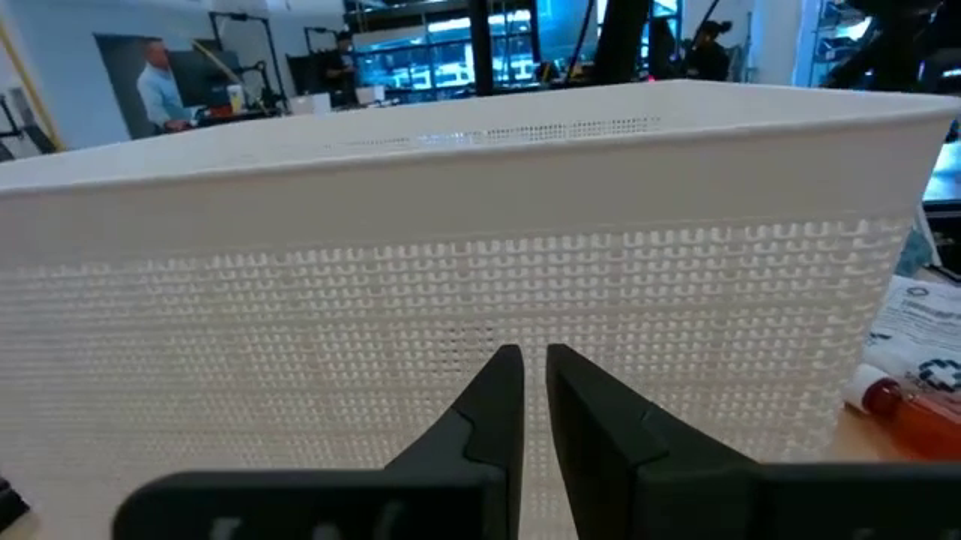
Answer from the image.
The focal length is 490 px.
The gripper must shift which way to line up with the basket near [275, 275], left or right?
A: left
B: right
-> A
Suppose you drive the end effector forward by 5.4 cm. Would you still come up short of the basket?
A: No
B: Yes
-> A
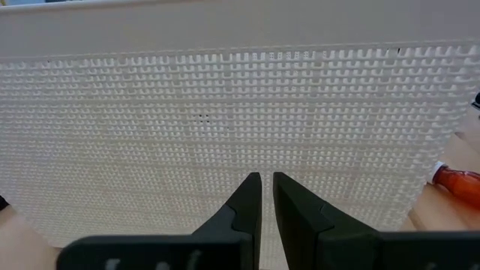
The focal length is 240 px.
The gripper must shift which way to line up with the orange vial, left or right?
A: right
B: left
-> A
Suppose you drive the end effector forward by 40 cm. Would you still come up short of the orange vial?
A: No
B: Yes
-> A
